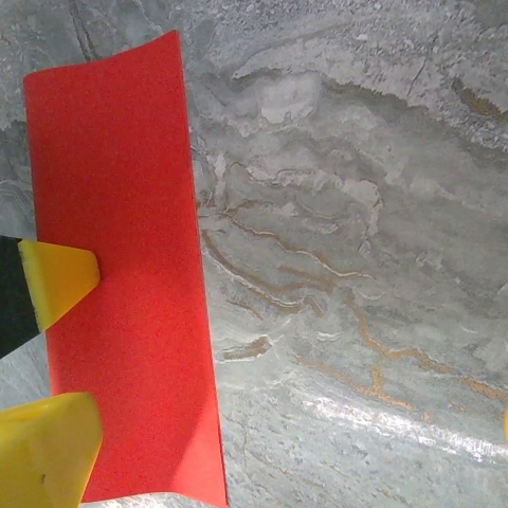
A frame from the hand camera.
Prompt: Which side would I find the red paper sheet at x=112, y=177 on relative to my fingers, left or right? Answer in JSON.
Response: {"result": "left"}

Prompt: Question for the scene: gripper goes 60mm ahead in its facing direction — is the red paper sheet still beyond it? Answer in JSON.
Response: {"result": true}

